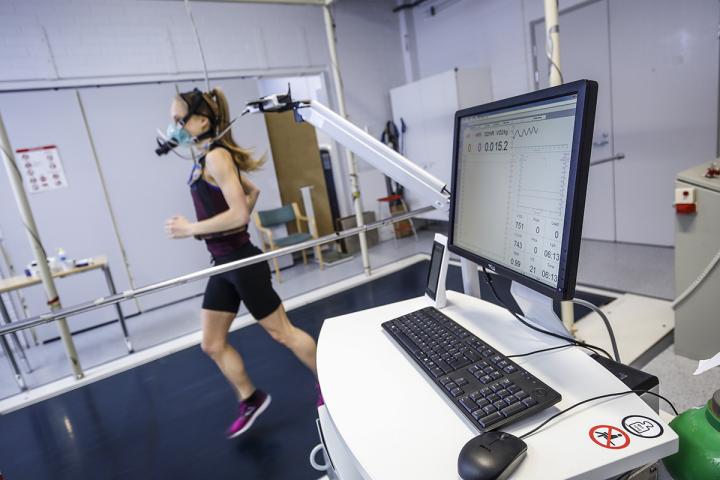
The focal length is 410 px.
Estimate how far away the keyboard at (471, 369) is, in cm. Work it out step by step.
Edges: (389, 320), (527, 417)
Actual span ~ 31.3 cm
Apparent span = sqrt((527 - 389)**2 + (417 - 320)**2) = 169 px
Depth = focal length * actual span / apparent span = 410 * 31.3 / 169 = 75.9 cm
